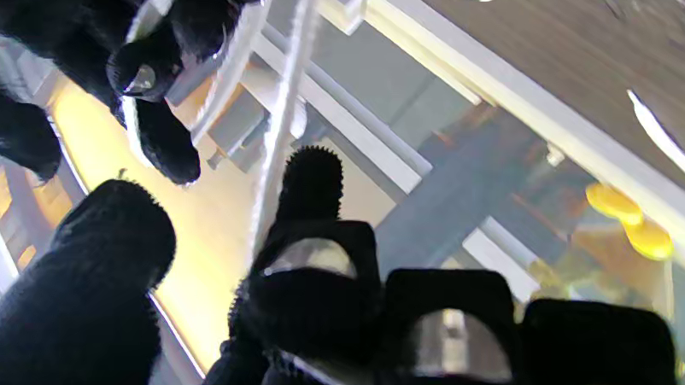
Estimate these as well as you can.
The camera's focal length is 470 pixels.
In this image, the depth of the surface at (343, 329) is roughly 6.8 cm.
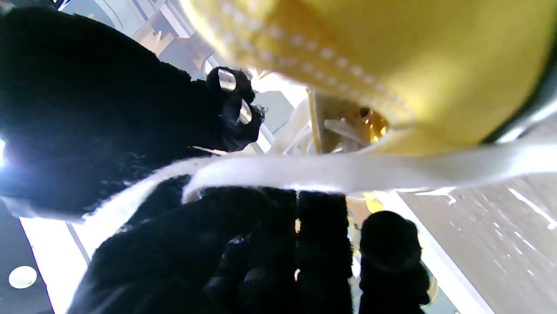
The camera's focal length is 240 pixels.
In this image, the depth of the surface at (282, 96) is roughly 58.5 cm.
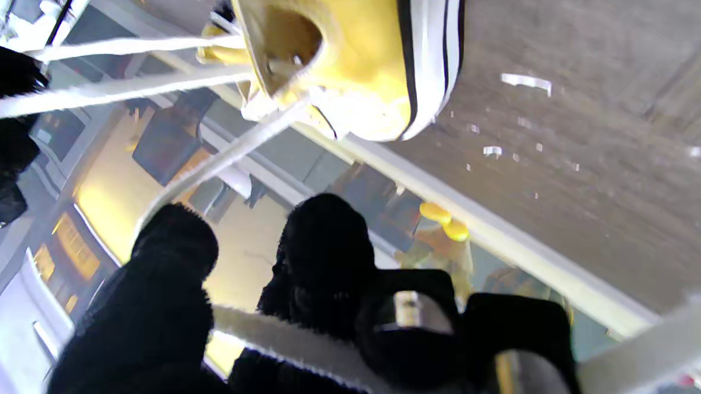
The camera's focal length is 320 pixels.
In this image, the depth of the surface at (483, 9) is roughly 12.9 cm.
